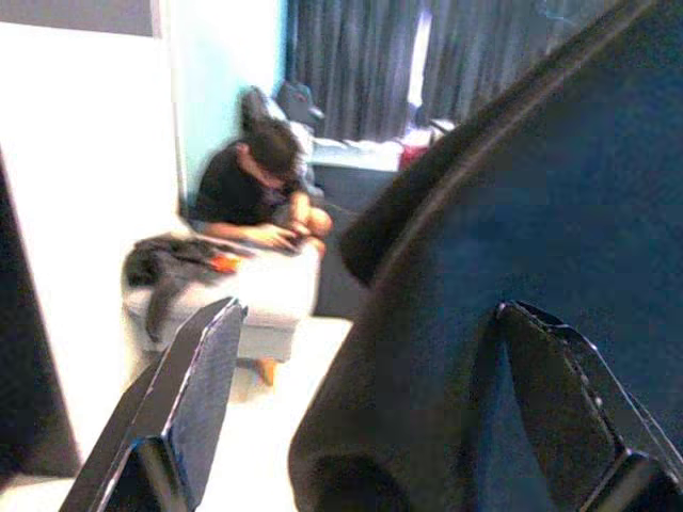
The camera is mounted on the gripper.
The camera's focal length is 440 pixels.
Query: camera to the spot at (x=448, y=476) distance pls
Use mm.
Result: ~104 mm
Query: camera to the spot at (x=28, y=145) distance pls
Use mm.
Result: ~872 mm
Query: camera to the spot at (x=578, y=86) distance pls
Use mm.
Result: ~102 mm
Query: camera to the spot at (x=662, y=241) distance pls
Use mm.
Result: ~109 mm
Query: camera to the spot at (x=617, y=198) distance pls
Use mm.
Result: ~107 mm
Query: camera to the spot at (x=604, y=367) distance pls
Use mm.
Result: ~78 mm
